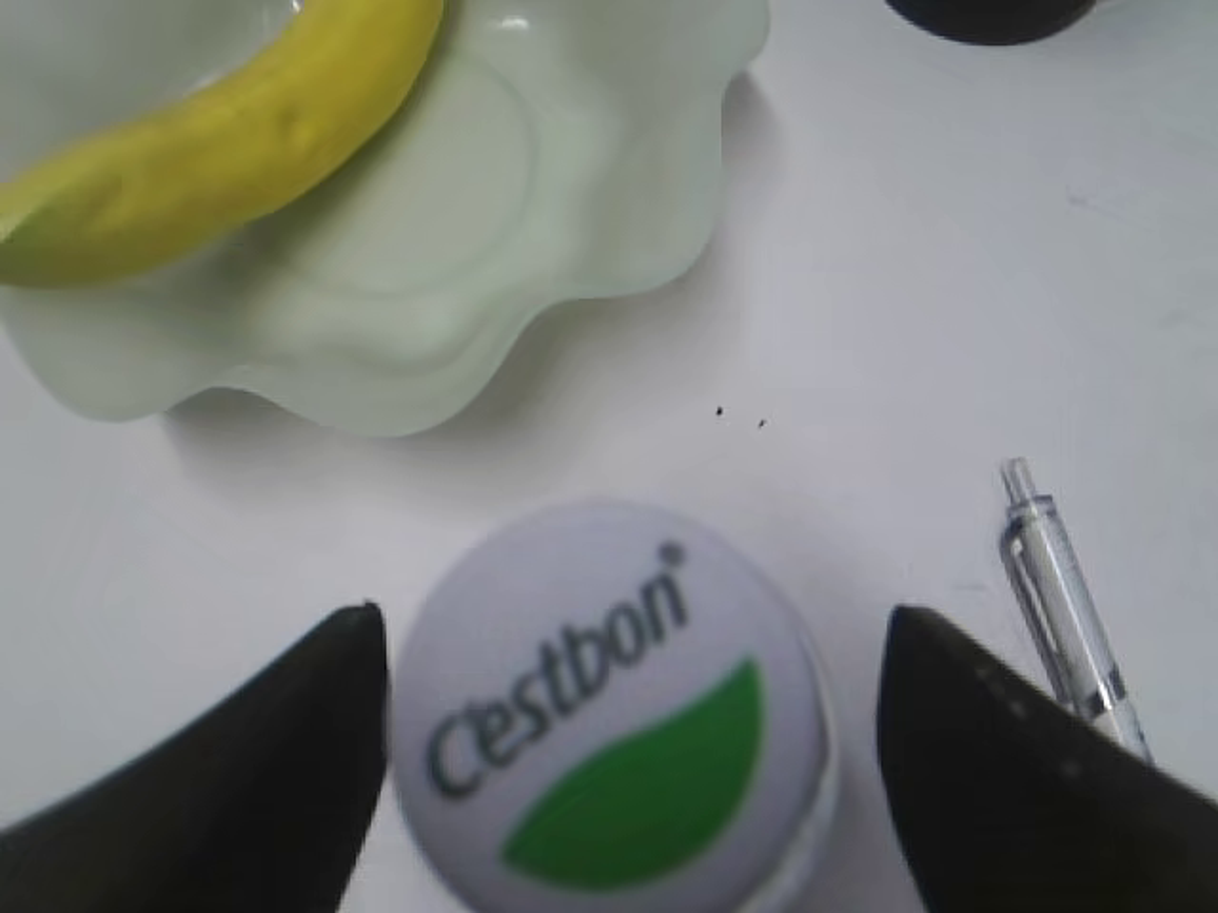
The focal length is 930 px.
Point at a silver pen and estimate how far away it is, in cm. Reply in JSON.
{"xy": [1066, 609], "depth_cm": 23.6}
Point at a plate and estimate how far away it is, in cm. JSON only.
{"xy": [573, 212], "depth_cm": 27.5}
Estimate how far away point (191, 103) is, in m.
0.242
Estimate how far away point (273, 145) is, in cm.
24.5
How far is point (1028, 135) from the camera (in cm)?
28.2
